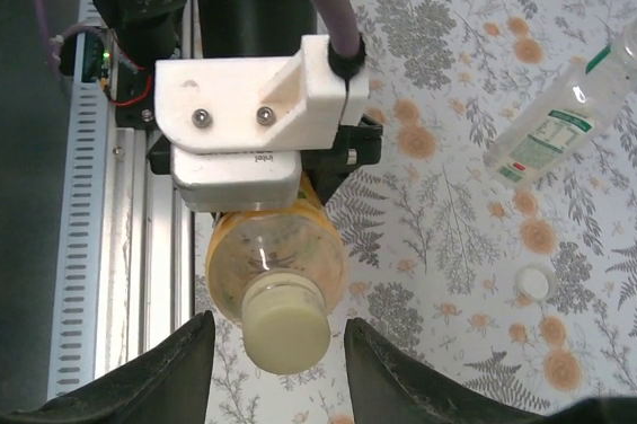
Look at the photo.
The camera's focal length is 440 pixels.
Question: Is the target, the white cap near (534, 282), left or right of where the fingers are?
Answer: right

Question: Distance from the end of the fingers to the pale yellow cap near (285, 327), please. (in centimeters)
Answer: 0.4 cm

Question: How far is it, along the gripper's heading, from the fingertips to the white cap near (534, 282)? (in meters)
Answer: 0.216 m

